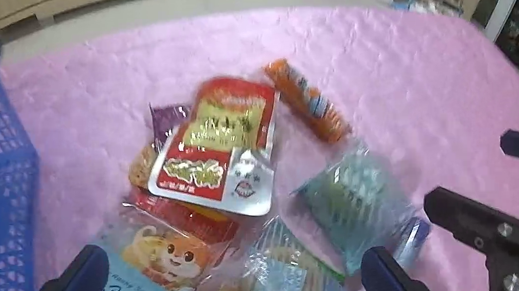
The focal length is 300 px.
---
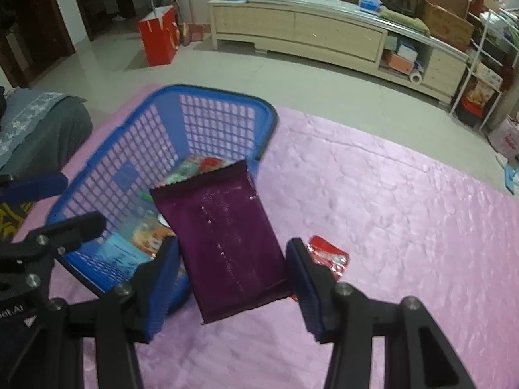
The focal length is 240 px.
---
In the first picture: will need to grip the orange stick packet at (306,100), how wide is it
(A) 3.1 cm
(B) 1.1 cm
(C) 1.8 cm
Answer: A
